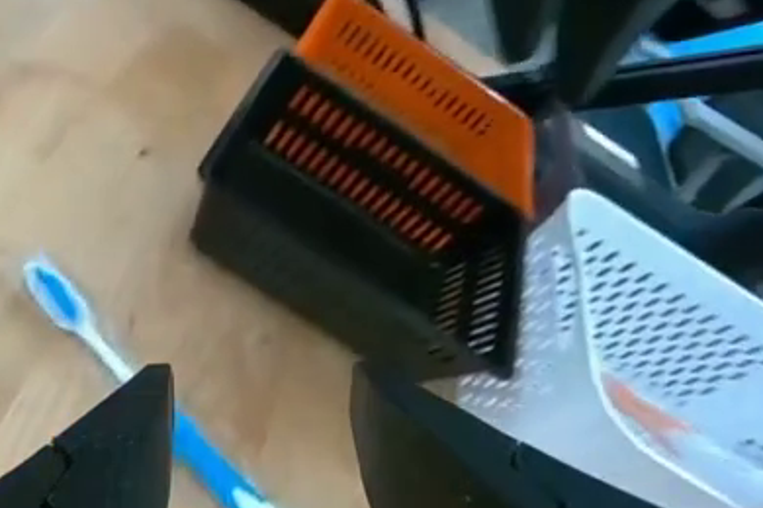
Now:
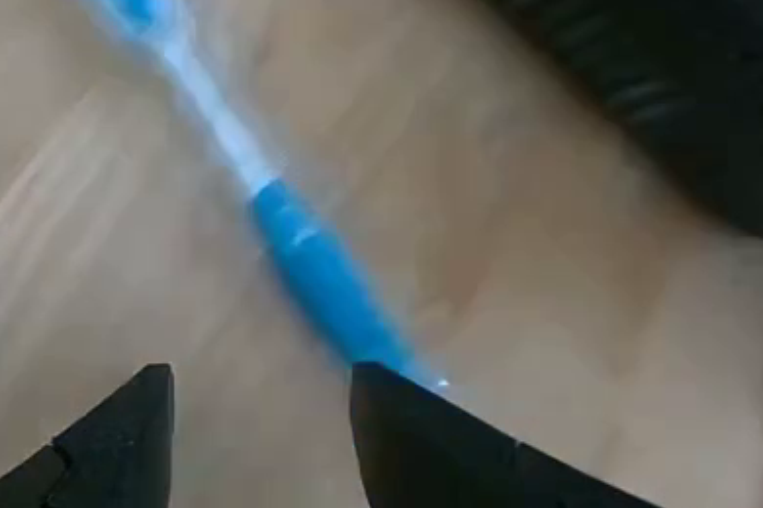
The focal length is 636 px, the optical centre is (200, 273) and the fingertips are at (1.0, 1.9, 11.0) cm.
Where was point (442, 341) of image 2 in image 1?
[253, 461]
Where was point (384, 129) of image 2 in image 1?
[200, 353]
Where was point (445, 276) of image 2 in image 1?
[247, 426]
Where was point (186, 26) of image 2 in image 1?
[90, 317]
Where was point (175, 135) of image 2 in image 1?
[91, 370]
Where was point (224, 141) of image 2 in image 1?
[115, 369]
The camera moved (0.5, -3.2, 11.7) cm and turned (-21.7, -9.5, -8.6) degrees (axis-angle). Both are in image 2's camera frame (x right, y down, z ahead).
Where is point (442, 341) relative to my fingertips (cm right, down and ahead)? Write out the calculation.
In image 1: (253, 461)
Lens distortion: small
Corrected for the turn = (253, 461) rotated by (21.7, 9.5, 8.6) degrees = (348, 230)
Shift in y = 230 - 341 = -111 px
Pixels from centre = 230 - 273 = -43 px
Depth = (focal length * move down - pixels from centre * move ahead) / shift = (636 * (-3.2) - (-43) * 11.7) / (-111) = (-2035.2 - (-503.1)) / (-111) = -1532.1 / (-111) = 13.8 cm
Right of the camera = (x - centre x) * depth / focal length = (442 - 200) * 13.8 / 636 = 5.3 cm
Down from the camera = (y - centre y) * depth / focal length = (341 - 273) * 13.8 / 636 = 1.5 cm
From the fingertips = (right, down, depth) - fingertips = (5.3, 1.5, 13.8) - (1.0, 1.9, 11.0) = (4.3, -0.4, 2.8) cm
Would the fingertips close on that exact spot? no
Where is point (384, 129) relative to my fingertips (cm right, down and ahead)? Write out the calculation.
In image 1: (200, 353)
Lens distortion: small
Corrected for the turn = (200, 353) rotated by (21.7, 9.5, 8.6) degrees = (315, 115)
Shift in x = 315 - 384 = -69 px
Pixels from centre = 315 - 200 = 115 px
Depth = (focal length * move right - pixels from centre * move ahead) / shift = (636 * 0.5 - 115 * 11.7) / (-69) = (318 - 1345.5) / (-69) = -1027.5 / (-69) = 14.9 cm
Right of the camera = (x - centre x) * depth / focal length = (384 - 200) * 14.9 / 636 = 4.3 cm
Down from the camera = (y - centre y) * depth / focal length = (129 - 273) * 14.9 / 636 = -3.4 cm
From the fingertips = (right, down, depth) - fingertips = (4.3, -3.4, 14.9) - (1.0, 1.9, 11.0) = (3.3, -5.3, 3.9) cm
Would the fingertips close on that exact spot? no
